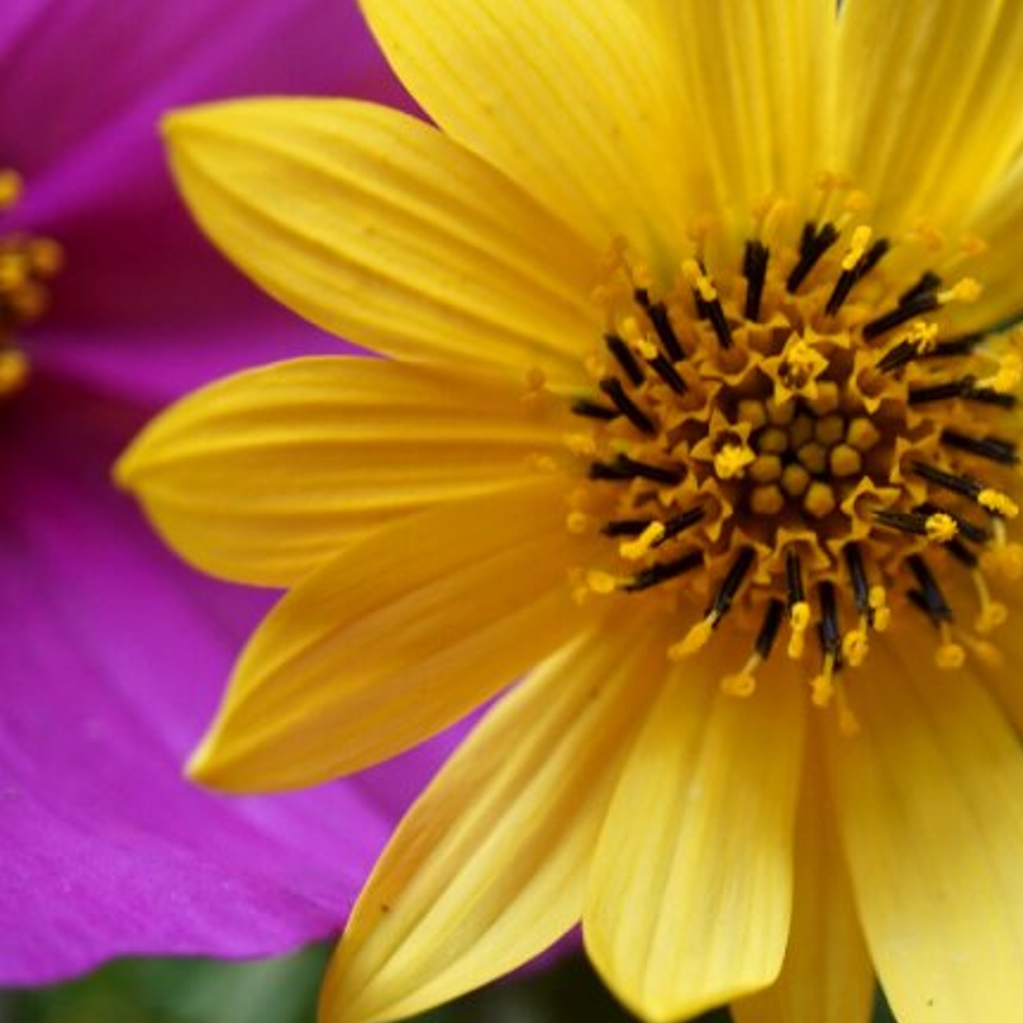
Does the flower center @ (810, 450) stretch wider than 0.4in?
Yep.
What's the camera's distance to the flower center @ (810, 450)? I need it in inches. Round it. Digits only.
7
